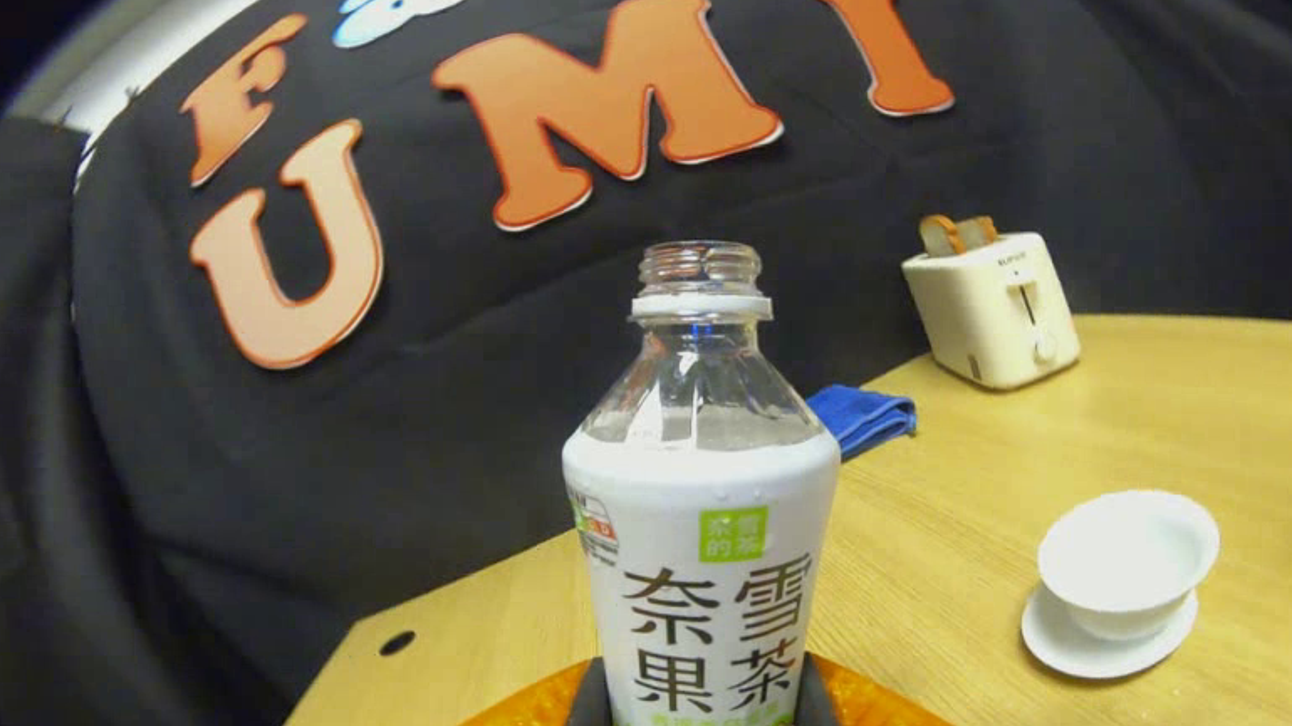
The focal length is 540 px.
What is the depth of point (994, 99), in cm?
60.3
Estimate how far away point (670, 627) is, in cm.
9.9
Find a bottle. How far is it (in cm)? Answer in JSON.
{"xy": [702, 455], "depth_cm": 9.0}
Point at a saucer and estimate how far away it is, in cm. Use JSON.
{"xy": [1067, 648], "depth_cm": 18.0}
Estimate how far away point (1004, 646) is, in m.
0.221
